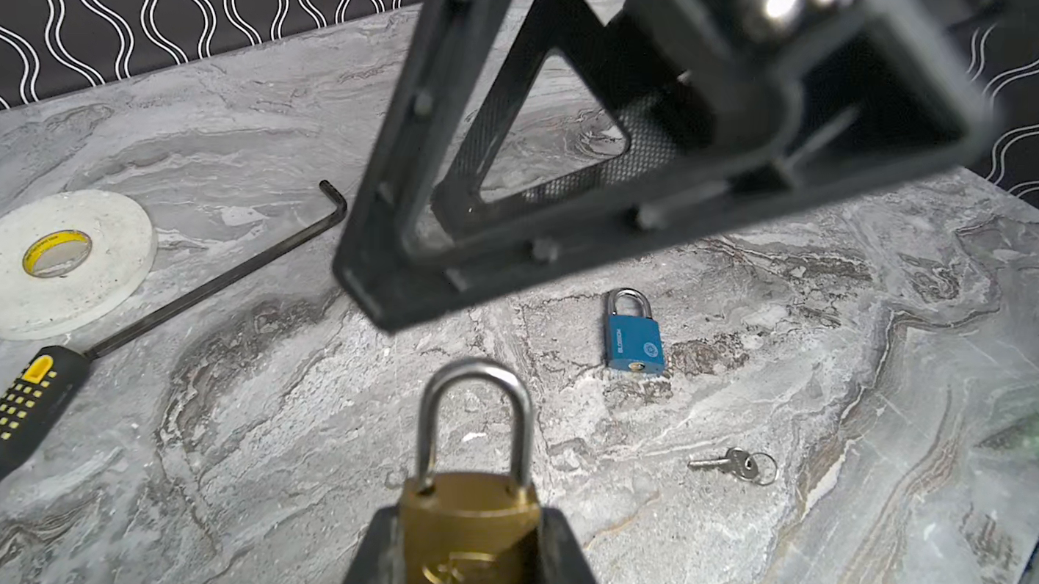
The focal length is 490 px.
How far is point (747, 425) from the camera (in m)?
0.32
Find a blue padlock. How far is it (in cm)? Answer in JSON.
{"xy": [631, 332], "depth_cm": 34.3}
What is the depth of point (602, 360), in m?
0.34
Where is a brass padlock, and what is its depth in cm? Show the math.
Pixel: (470, 516)
Endpoints: (401, 497), (537, 497)
Apparent size = 537 − 401 = 136 px
Physical size ≈ 2.4 cm
Depth = focal length × physical size ÷ apparent size = 490 × 2.4 ÷ 136 = 8.6 cm
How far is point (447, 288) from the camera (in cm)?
7.6
